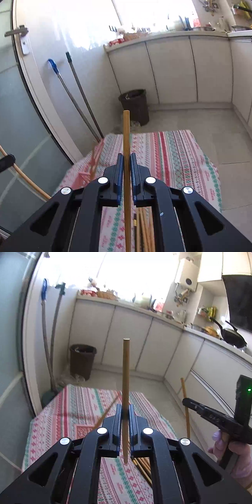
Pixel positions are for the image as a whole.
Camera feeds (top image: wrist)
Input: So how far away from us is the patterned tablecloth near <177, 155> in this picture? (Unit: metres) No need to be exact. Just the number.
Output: 0.41
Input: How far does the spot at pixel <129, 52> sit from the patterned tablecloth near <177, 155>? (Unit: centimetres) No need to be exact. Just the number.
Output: 101
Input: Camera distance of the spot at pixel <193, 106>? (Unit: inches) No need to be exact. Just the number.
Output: 43
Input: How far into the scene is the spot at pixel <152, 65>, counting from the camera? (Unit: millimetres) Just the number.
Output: 992
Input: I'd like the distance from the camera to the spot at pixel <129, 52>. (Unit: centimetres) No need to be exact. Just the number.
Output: 99
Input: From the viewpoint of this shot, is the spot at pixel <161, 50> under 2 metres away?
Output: yes
